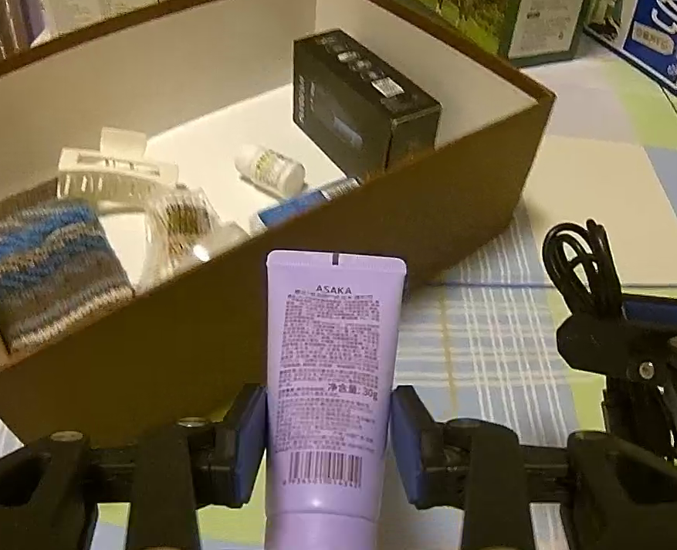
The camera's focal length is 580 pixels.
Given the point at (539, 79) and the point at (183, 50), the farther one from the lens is the point at (539, 79).
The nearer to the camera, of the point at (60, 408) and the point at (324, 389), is the point at (324, 389).
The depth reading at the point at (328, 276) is 17cm.
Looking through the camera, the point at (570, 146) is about 48cm away.
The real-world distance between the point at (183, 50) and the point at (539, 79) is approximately 36cm.
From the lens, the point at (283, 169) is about 40cm away.
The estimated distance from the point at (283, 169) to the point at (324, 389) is 27cm.
